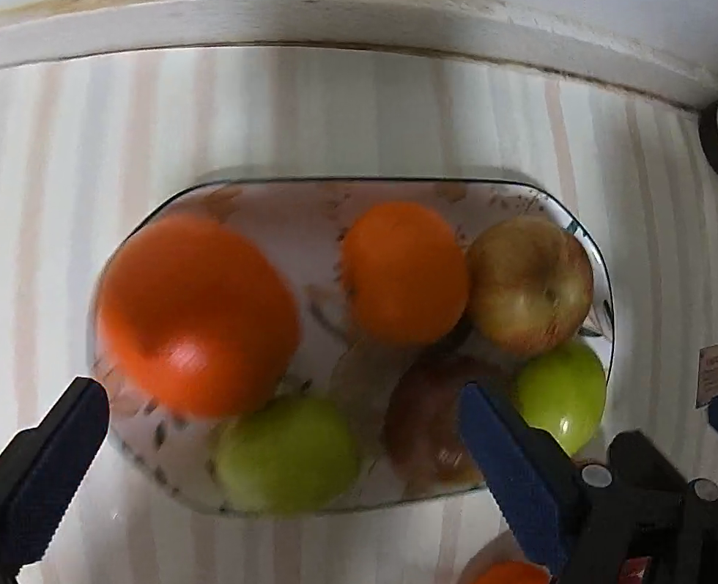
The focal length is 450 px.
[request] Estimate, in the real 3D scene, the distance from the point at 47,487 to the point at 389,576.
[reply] roughly 22.2 cm
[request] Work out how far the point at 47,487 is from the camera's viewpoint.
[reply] roughly 6.7 cm
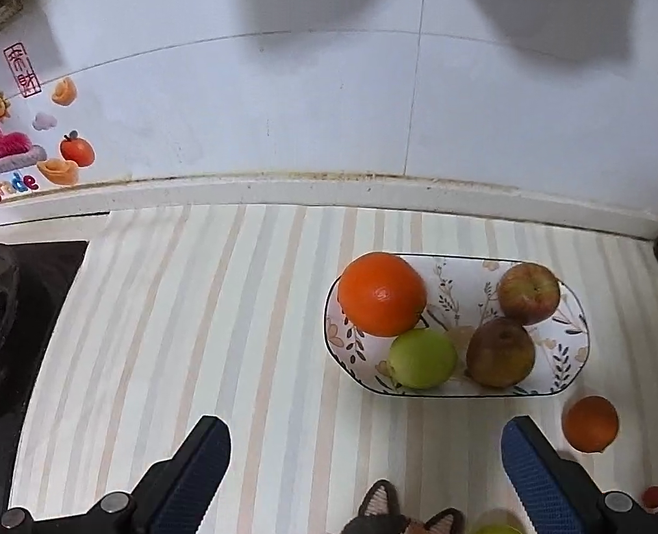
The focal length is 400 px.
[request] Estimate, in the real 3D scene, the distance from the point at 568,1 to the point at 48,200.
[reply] roughly 72.3 cm
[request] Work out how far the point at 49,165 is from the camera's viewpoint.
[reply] roughly 48.2 cm
